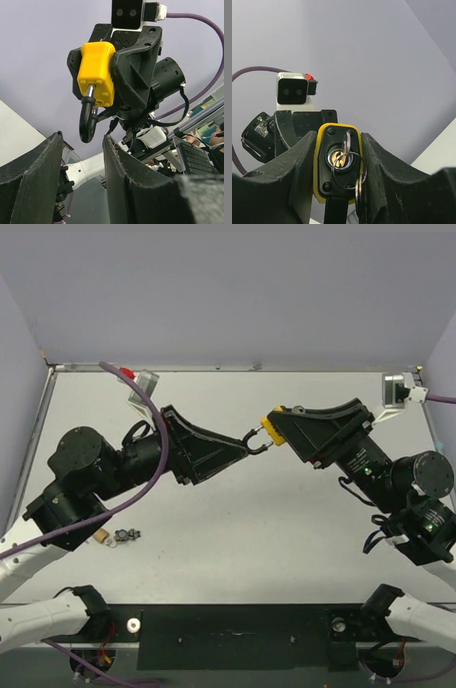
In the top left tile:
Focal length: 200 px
the padlock at <96, 70> further from lens than the spot at <84, 186> -> no
Find the depth of the spot at <147, 77>. -> 21.8 centimetres
Check: the spot at <205, 44> nearer than 41 centimetres to camera? -> no
Which is nearer to us in this shot, the spot at <34, 187> or the spot at <76, 109>? -> the spot at <34, 187>
Measure the straight-line distance from the spot at <76, 109> to the padlock at <96, 70>. -> 68.0 centimetres
Would you say the spot at <80, 189> sits under 160 centimetres away from the camera? -> yes
